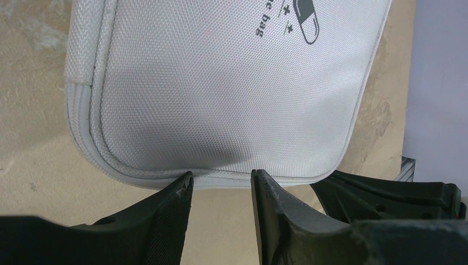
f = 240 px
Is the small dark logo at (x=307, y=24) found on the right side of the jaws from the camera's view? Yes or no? yes
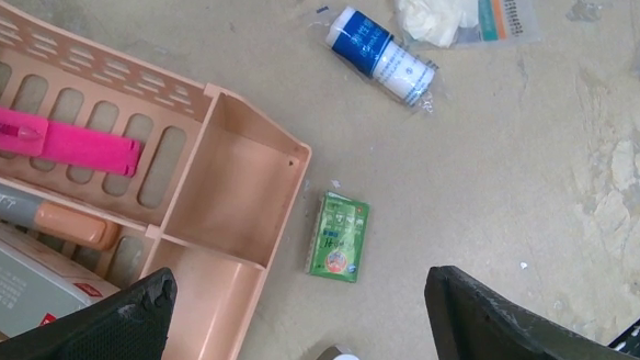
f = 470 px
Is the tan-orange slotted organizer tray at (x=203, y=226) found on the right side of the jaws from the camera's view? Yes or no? no
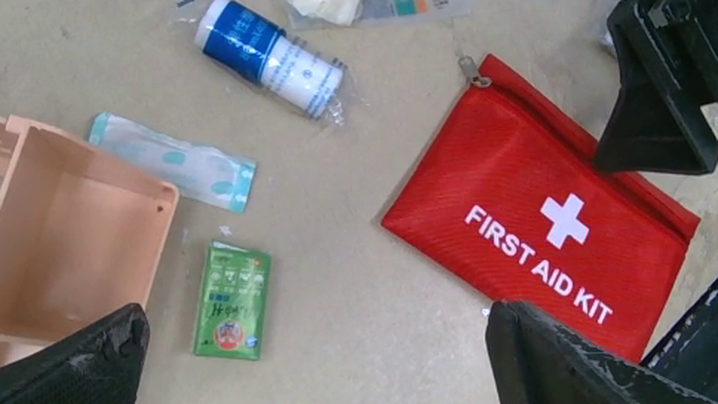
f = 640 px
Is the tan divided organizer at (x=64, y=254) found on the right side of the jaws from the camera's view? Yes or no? no
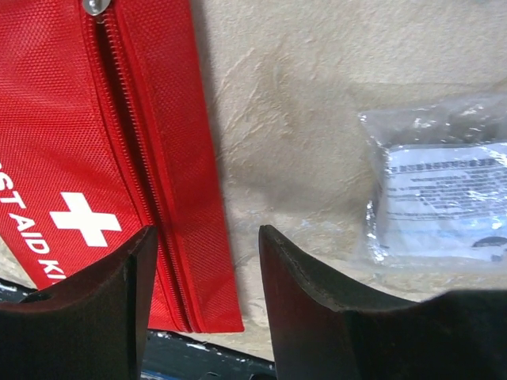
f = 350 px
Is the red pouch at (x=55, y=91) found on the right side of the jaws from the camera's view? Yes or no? no
